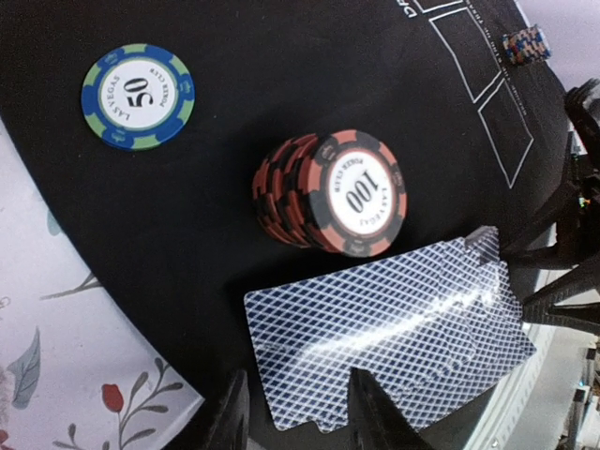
Query: Which is the more faraway one, the surface at (x=287, y=250) or the surface at (x=147, y=157)? Return JSON.
Result: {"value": "surface at (x=287, y=250)"}
Query: Which is the more faraway one, the surface at (x=197, y=201) or the surface at (x=443, y=137)? Return JSON.
Result: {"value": "surface at (x=443, y=137)"}
Query: Which is the more faraway one, the surface at (x=553, y=321) or the surface at (x=37, y=202)? Return JSON.
Result: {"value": "surface at (x=553, y=321)"}
Query: Length of the straight line joining the surface at (x=385, y=261) and the surface at (x=197, y=201)? Measure in millimetres. Return JSON.
Result: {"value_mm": 75}
Query: How far off is the surface at (x=287, y=250) from the surface at (x=553, y=321)? Measure in millimetres. Return JSON.
Result: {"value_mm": 166}
Query: Give me the range from the camera to the surface at (x=385, y=261). Measure in millimetres. Return JSON.
Result: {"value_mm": 124}
